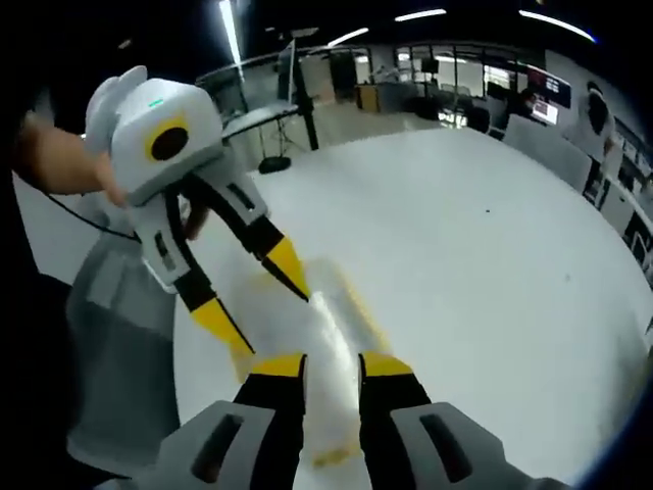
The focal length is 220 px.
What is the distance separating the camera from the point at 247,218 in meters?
0.14

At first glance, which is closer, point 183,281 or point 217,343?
point 183,281

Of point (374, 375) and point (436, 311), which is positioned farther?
point (436, 311)

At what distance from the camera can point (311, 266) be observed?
0.31m

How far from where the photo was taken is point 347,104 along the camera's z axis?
482.6 centimetres

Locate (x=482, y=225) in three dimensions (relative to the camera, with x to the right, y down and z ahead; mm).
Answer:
(273, -46, 314)

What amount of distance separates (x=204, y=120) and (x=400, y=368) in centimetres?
16.5

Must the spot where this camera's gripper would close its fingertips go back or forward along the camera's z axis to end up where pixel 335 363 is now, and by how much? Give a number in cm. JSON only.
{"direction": "forward", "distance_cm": 8.3}

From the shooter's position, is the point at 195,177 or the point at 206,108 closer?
the point at 206,108

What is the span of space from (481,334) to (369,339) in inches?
5.39

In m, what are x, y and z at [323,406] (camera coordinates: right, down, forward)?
(-0.005, 0.158, 0.178)

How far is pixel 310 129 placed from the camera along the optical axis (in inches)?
31.20

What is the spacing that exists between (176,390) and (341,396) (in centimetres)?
22.4

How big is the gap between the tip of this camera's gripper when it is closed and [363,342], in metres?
0.11

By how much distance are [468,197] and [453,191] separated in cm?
3.7

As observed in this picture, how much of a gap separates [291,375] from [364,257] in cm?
23.9

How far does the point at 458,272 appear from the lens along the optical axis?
0.856 feet

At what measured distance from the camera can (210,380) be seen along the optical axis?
205 mm

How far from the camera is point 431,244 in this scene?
0.995ft

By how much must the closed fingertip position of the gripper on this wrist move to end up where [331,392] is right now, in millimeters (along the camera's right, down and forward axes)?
(-9, 90, 61)

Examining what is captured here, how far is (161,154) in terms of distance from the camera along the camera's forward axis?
0.08m

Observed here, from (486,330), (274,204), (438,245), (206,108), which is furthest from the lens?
(274,204)

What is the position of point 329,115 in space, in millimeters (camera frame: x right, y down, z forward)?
(-1, -3014, 4153)

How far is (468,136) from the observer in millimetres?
680

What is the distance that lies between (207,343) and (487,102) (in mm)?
4039

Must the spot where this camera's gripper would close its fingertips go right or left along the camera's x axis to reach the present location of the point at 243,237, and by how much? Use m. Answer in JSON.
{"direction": "left", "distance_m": 0.075}

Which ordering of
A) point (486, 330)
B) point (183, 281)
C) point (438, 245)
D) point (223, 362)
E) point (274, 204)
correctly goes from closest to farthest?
point (183, 281)
point (486, 330)
point (223, 362)
point (438, 245)
point (274, 204)
